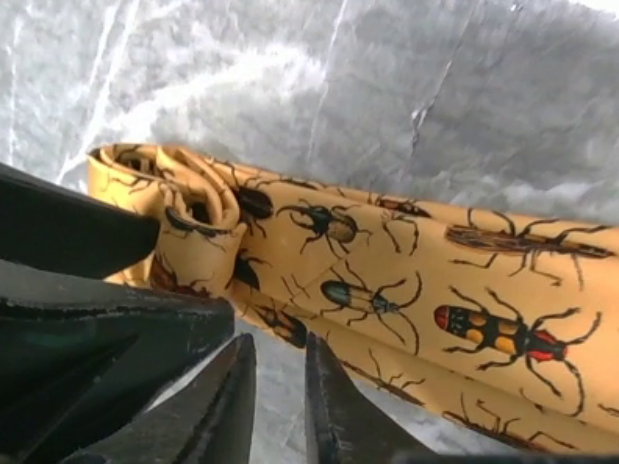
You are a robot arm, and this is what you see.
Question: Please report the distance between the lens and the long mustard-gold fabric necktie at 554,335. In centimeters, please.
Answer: Around 12.8cm

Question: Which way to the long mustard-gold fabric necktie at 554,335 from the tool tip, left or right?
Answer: Right

